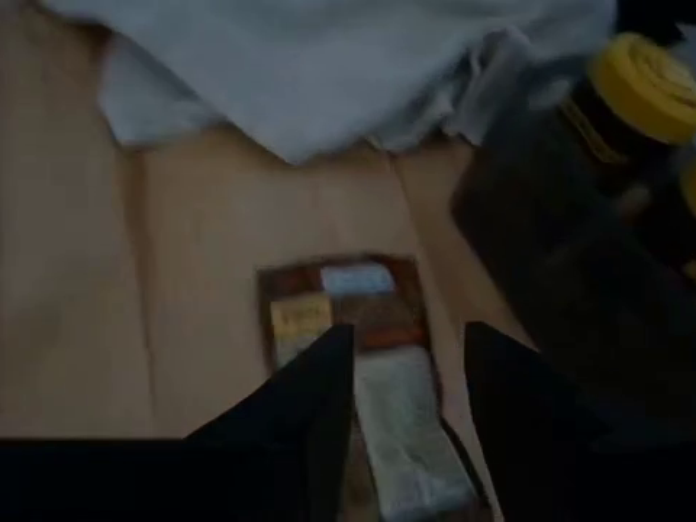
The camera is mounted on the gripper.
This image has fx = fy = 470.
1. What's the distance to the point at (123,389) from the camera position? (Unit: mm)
Approximately 173 millimeters.
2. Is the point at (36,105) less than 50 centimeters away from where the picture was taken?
yes
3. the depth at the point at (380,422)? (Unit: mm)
It's about 181 millimeters away.
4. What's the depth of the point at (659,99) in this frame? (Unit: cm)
Depth: 17.5 centimeters.
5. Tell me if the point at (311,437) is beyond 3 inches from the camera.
no
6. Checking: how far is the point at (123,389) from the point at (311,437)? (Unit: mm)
Around 138 millimeters.
